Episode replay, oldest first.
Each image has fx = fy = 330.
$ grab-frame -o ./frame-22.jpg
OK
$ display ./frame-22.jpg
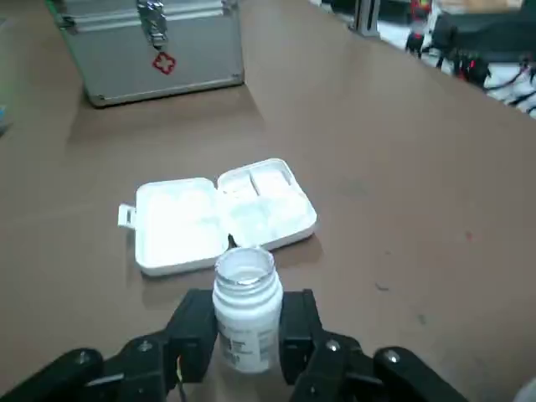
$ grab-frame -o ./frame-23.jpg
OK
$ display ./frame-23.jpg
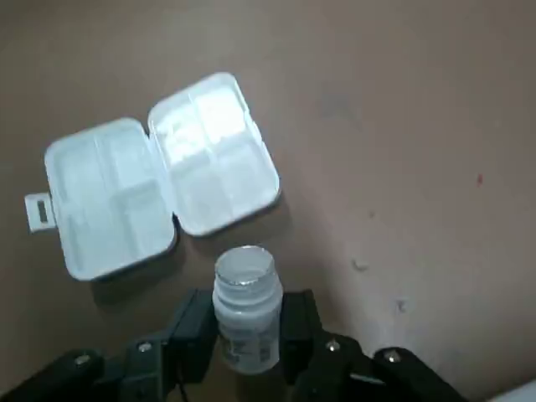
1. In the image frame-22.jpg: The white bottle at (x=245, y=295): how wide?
1.0 inches.
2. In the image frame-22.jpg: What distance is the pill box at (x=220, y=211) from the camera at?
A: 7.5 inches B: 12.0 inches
B: 12.0 inches
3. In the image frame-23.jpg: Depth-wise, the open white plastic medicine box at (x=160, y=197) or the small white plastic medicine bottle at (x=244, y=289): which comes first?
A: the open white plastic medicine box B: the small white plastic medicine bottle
B: the small white plastic medicine bottle
